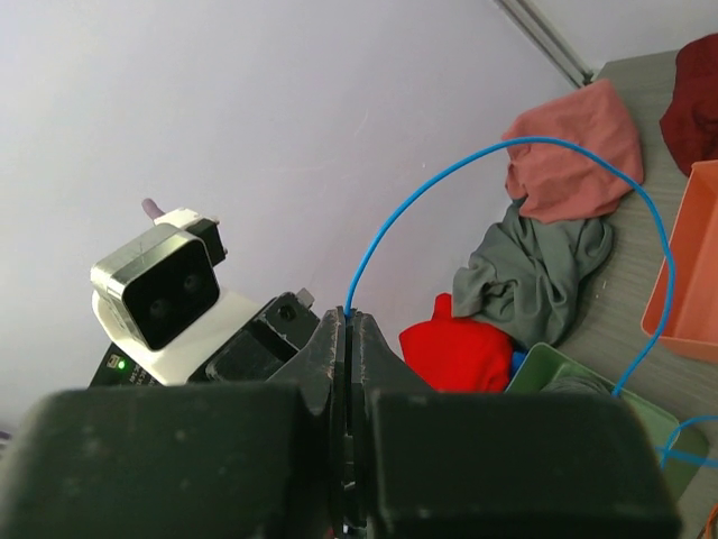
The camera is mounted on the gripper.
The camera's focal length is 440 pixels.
### Using depth, how far is the point at [141, 216] from the point at [517, 203]?
56.6 cm.

### Using depth, how far is the point at [194, 127] from the point at [174, 202]?
11.5 cm.

### Using depth, how far is the point at [412, 216] from the point at [356, 118]?
19.7 cm.

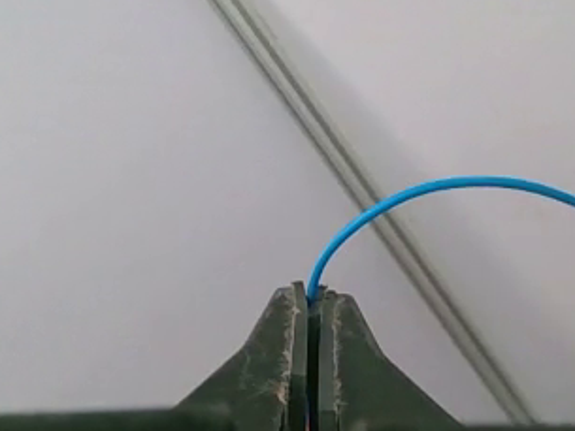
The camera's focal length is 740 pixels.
### Using depth, how far is the point at [83, 356] from the point at [63, 68]?
30.3 cm.

### Using depth, how far is the point at [247, 407] from the point at [191, 34]?
80.7 cm.

### Using depth, how far is the point at [27, 206] from the point at [310, 204]?
32.3 cm.

